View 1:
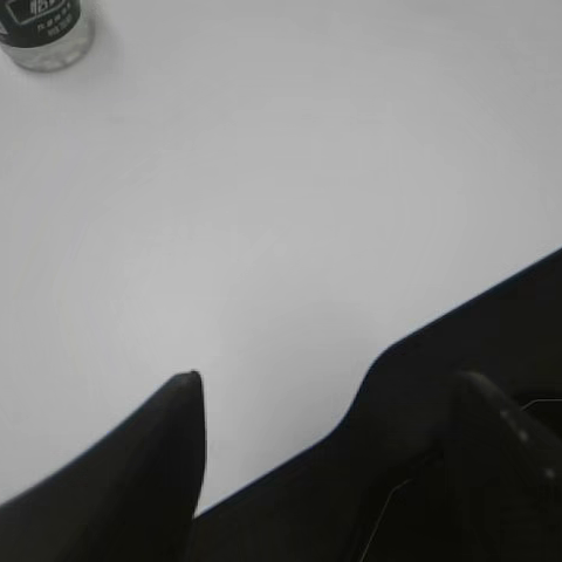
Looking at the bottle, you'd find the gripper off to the right in this shot.
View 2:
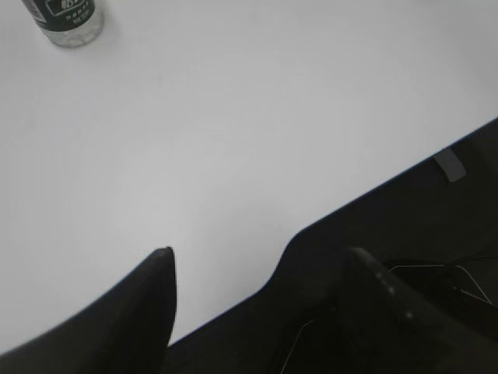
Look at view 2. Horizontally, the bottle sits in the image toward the left.
